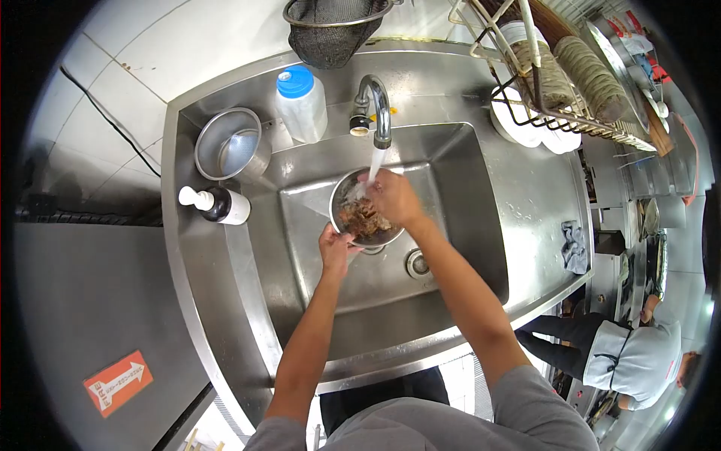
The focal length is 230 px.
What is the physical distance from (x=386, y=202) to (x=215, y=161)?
0.404m

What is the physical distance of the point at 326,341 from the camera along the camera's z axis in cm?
41.7

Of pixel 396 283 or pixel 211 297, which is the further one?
pixel 396 283

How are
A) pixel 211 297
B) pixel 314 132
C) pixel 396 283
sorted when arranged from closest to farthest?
pixel 211 297, pixel 314 132, pixel 396 283

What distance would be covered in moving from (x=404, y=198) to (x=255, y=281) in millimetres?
362

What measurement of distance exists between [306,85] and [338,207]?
314 millimetres

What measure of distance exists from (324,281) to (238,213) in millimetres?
227

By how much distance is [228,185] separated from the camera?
1.473 ft

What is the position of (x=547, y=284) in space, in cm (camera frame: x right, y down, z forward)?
(56.7, 13.7, 55.5)

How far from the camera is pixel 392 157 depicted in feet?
2.667

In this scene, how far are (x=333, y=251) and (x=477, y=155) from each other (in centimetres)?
45.5

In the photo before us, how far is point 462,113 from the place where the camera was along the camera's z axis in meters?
0.516

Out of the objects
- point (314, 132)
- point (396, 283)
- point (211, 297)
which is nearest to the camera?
point (211, 297)

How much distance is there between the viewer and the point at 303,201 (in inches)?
32.27

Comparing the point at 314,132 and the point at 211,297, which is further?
the point at 314,132

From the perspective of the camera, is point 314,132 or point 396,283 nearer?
point 314,132

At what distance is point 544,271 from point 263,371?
0.830m

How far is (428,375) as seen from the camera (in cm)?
55.8

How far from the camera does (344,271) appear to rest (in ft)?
1.637

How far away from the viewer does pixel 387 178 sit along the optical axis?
399 mm

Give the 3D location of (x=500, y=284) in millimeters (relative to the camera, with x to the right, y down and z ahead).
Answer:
(376, 124, 572)

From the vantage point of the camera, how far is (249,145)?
422 mm

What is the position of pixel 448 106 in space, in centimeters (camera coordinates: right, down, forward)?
(21.2, -35.2, 50.4)
